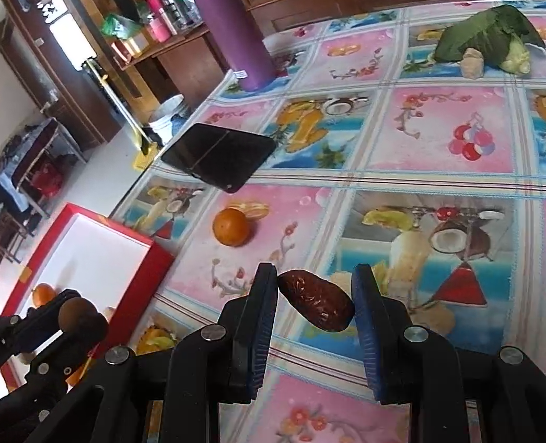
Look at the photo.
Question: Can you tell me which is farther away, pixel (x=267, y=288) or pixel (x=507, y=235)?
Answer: Comparing pixel (x=267, y=288) with pixel (x=507, y=235), the object at greater depth is pixel (x=507, y=235).

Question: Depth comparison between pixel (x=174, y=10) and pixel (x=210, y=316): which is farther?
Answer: Of the two, pixel (x=174, y=10) and pixel (x=210, y=316), the farther is pixel (x=174, y=10).

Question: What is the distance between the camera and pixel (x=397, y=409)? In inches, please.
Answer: Seen from the camera, pixel (x=397, y=409) lies at a depth of 5.6 in.

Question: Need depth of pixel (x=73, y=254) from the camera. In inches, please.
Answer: Pixel (x=73, y=254) lies at roughly 14.9 in from the camera.

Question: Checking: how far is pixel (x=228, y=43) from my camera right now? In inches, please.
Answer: The camera sees pixel (x=228, y=43) at a depth of 16.2 in.

